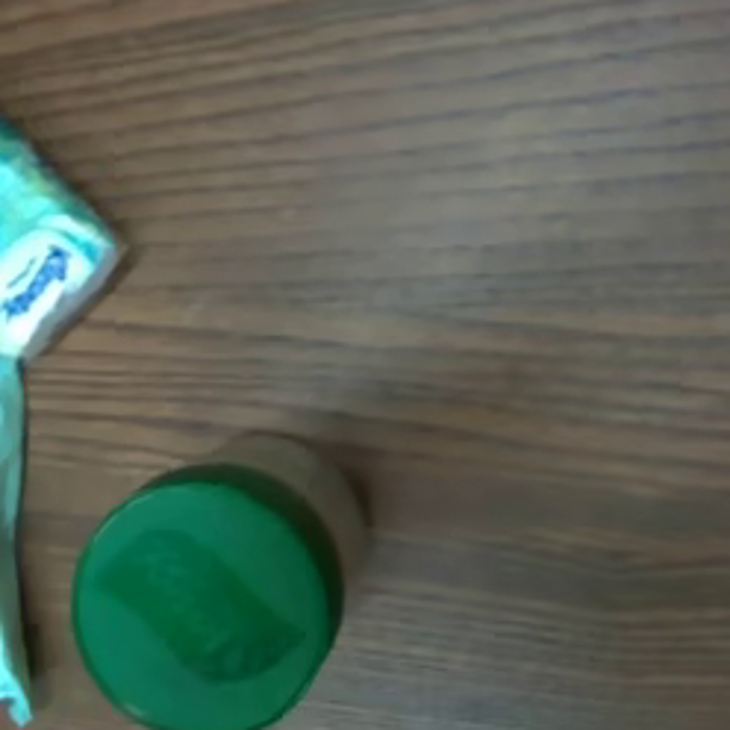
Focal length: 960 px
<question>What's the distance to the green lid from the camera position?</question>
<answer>22.8cm from the camera.</answer>
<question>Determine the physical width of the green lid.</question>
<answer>Around 6.3cm, I'd say.</answer>
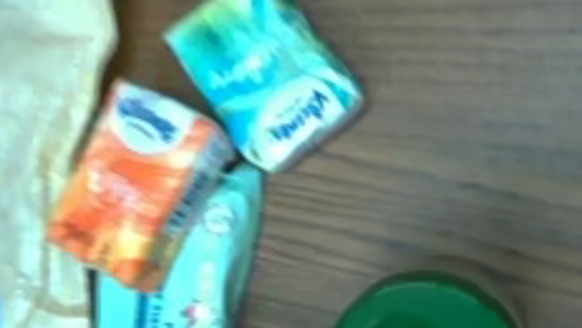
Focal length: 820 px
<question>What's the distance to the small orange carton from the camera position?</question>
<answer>32.8cm from the camera.</answer>
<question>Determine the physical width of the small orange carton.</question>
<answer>Around 5.3cm, I'd say.</answer>
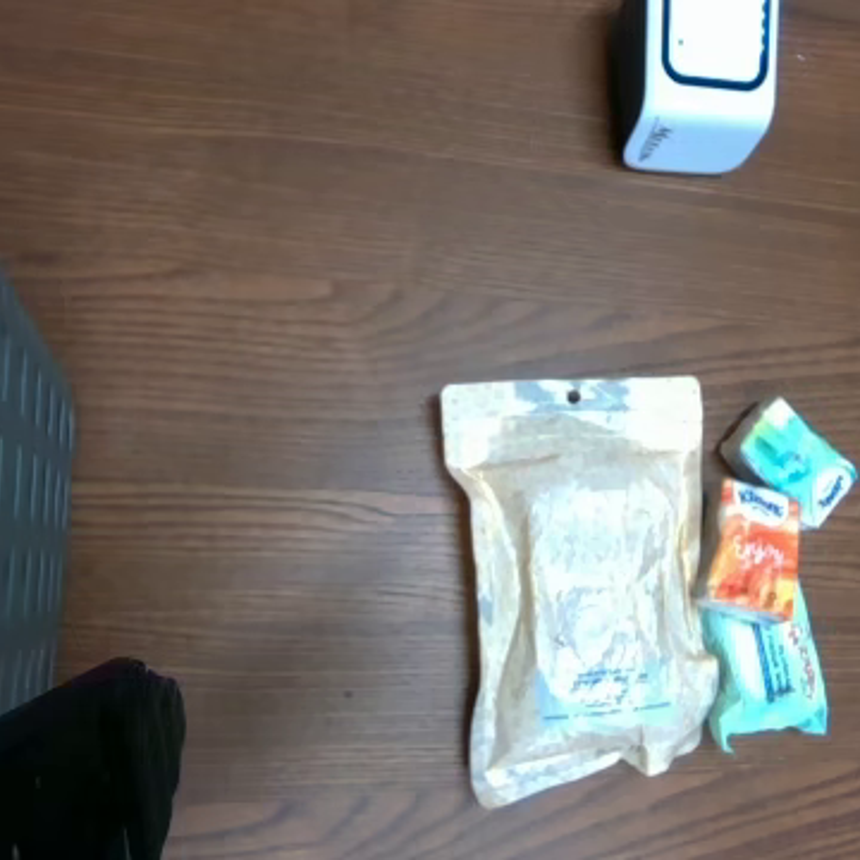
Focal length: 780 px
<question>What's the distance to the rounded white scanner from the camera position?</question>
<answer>46.6cm from the camera.</answer>
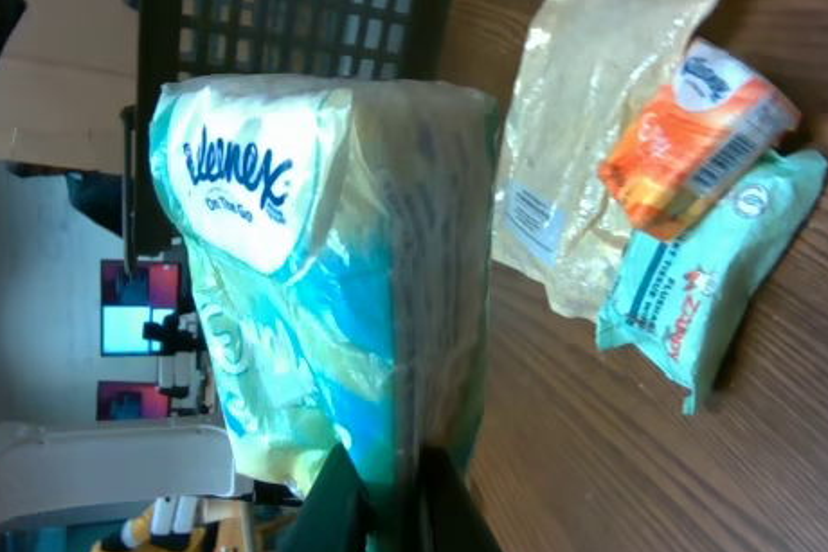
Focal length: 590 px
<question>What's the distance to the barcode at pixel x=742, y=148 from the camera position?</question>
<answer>23.0cm from the camera.</answer>
